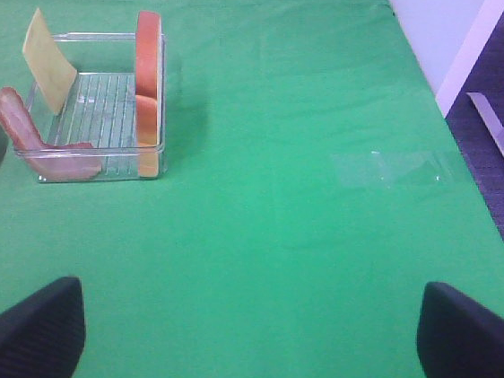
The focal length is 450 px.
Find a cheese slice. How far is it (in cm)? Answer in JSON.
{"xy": [47, 61], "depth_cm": 46.9}
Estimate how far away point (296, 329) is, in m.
0.358
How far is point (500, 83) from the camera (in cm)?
178.2
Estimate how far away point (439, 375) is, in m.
0.111
